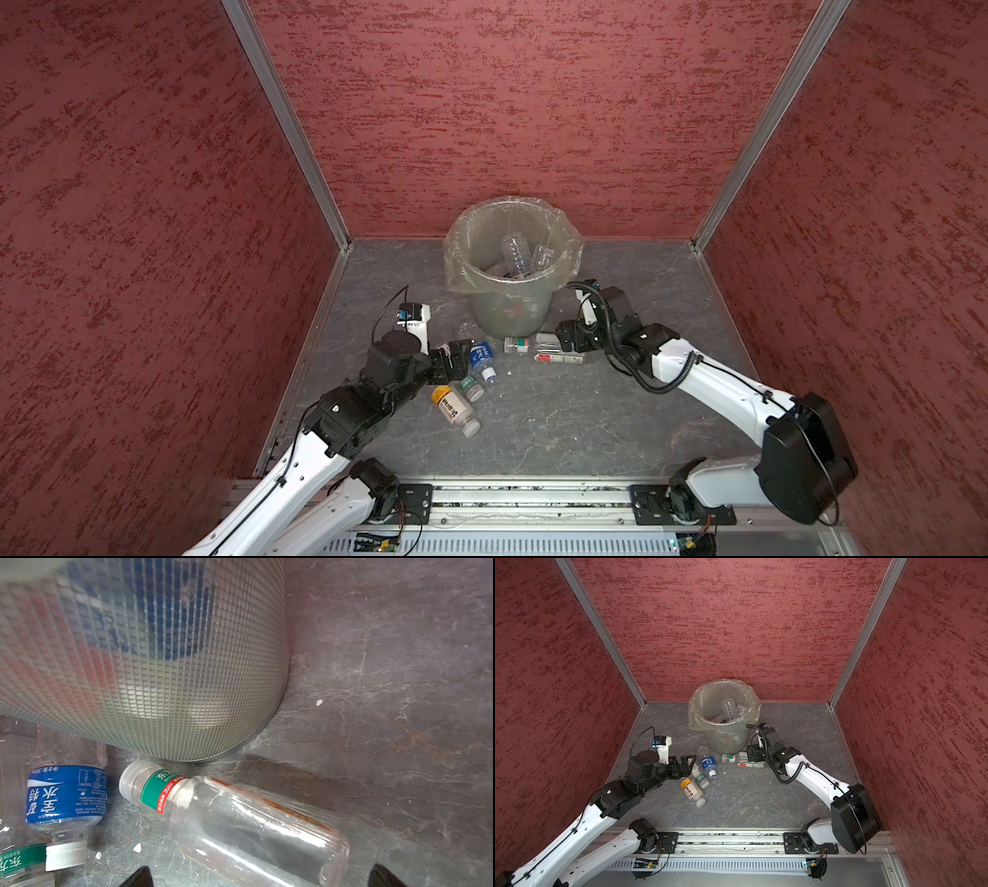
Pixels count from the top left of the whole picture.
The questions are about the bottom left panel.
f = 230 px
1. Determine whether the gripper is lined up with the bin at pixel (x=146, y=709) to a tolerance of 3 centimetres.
nope
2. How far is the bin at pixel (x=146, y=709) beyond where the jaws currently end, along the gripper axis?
0.073 metres
